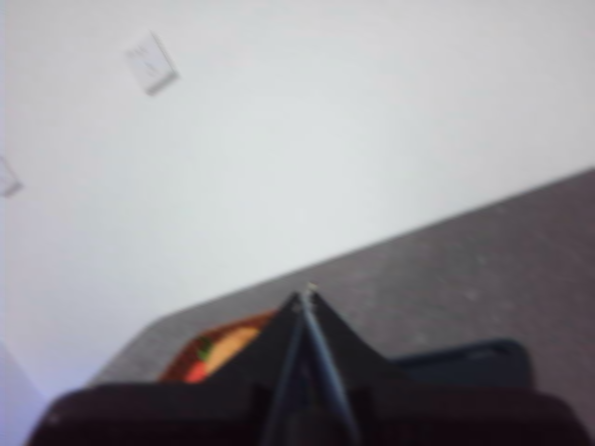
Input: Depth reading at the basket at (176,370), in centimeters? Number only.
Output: 58.6
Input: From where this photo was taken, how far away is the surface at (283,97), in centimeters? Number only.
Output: 75.4
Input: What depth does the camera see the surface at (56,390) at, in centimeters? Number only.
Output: 121.0
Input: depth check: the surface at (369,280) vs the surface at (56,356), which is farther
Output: surface at (56,356)
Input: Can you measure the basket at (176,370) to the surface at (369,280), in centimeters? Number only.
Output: 32.3
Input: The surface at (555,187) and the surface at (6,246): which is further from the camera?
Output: surface at (6,246)
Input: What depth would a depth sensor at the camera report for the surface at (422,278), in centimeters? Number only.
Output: 61.0
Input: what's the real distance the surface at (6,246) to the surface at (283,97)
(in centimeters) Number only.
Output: 81.3
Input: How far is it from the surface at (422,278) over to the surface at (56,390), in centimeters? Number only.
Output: 114.5
